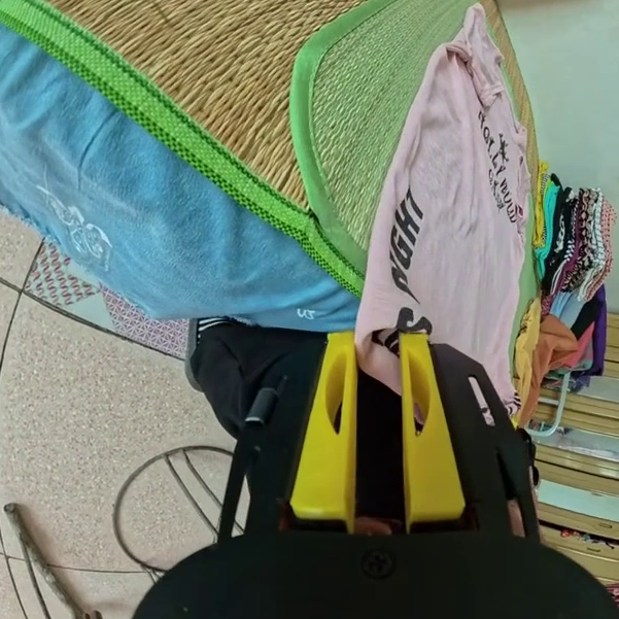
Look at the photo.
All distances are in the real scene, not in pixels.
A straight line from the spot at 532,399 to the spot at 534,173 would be 862 millimeters long.
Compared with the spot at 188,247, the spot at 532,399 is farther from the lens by 728 millimeters.
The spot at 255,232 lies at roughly 147 millimeters from the camera.
